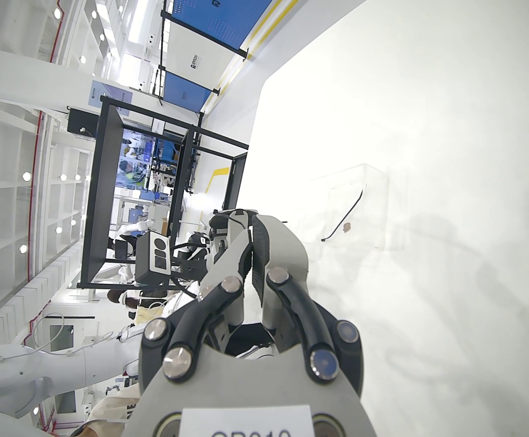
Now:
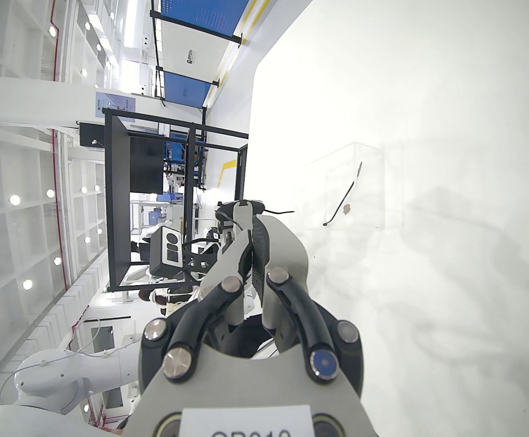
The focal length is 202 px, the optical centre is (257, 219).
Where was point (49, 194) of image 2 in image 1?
[25, 177]
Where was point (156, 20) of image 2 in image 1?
[166, 20]
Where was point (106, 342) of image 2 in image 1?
[64, 342]
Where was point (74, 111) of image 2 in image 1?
[67, 95]
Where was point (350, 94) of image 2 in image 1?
[359, 120]
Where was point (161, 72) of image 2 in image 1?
[163, 71]
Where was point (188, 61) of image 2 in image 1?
[192, 66]
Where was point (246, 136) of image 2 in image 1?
[245, 146]
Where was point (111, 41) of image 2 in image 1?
[116, 33]
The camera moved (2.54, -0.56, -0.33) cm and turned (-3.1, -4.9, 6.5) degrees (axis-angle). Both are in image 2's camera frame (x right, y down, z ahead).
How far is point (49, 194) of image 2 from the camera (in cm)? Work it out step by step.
Match in image 1: (25, 177)
Lens distortion: too large to triangulate
Depth by eye ≈ 325.3 cm
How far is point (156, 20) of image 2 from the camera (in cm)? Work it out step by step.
Match in image 1: (166, 20)
Lens distortion: too large to triangulate
Depth by eye ≈ 264.8 cm
